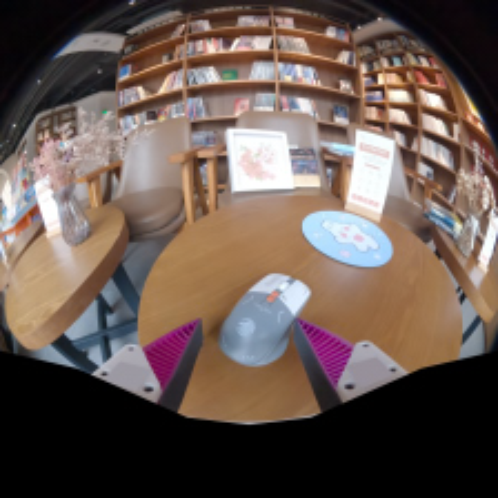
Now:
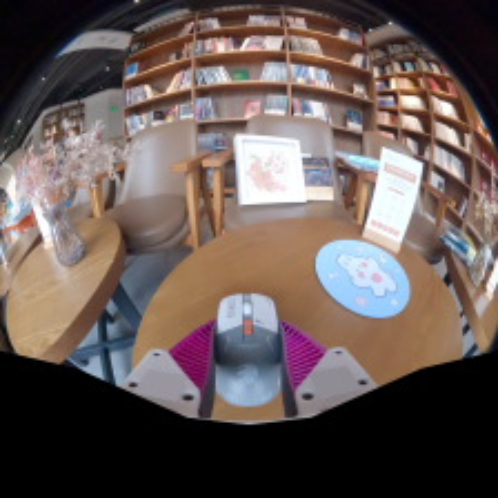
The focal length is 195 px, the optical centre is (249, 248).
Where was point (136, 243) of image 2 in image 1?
[137, 229]
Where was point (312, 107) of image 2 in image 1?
[299, 104]
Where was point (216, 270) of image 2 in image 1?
[215, 233]
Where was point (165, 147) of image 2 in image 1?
[160, 143]
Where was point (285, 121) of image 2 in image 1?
[273, 115]
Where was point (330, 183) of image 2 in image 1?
[316, 172]
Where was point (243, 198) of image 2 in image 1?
[235, 186]
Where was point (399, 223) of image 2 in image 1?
[377, 194]
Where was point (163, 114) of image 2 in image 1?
[156, 114]
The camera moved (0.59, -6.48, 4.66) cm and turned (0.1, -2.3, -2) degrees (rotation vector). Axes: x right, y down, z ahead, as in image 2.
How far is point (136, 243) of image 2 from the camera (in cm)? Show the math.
Match in image 1: (137, 229)
Lens distortion: too large to triangulate
Depth ≈ 62.2 cm
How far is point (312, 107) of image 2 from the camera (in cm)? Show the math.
Match in image 1: (299, 104)
Lens distortion: too large to triangulate
Depth ≈ 133.8 cm
